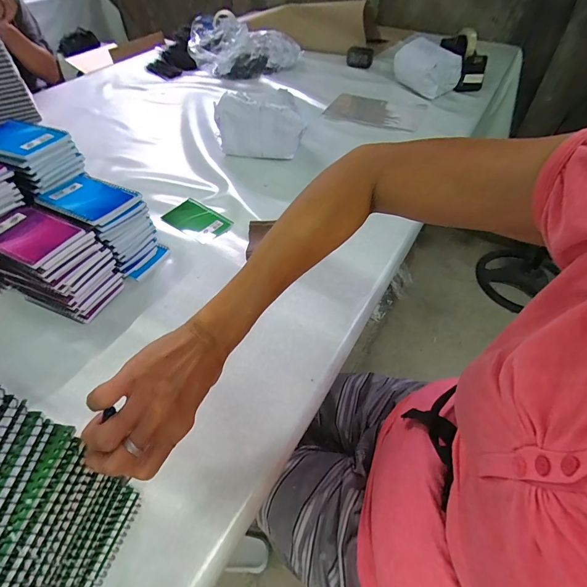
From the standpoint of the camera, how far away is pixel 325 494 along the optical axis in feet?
1.551

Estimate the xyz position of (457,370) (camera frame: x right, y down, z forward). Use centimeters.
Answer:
(68.2, 32.3, 142.8)

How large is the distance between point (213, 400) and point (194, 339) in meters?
0.158

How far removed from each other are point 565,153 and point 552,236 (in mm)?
52

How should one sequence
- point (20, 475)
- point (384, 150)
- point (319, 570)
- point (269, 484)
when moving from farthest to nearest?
point (319, 570)
point (269, 484)
point (384, 150)
point (20, 475)

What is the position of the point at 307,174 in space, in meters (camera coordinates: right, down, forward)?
(0.034, -0.292, 0.840)

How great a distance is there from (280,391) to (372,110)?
88.6cm

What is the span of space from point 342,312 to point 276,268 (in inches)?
8.36

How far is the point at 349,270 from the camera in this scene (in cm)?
56.8

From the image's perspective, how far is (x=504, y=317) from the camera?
5.187ft

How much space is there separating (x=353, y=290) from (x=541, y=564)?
390 millimetres

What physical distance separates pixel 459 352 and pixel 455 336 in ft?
0.287

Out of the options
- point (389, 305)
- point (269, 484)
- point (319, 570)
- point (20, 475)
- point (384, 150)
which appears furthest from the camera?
point (389, 305)

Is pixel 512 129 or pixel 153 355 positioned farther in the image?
pixel 512 129

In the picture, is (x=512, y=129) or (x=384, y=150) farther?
(x=512, y=129)

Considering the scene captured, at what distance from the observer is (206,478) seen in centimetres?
36.8

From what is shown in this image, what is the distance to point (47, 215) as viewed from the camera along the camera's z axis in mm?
503

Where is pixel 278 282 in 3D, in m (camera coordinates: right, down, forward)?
(-0.015, -0.011, 0.335)

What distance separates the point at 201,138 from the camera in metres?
0.928

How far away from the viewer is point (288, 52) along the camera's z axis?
1201 millimetres

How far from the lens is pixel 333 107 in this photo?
102.2cm

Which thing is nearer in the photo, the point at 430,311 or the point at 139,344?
the point at 139,344

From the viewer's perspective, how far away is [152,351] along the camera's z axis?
0.917 feet
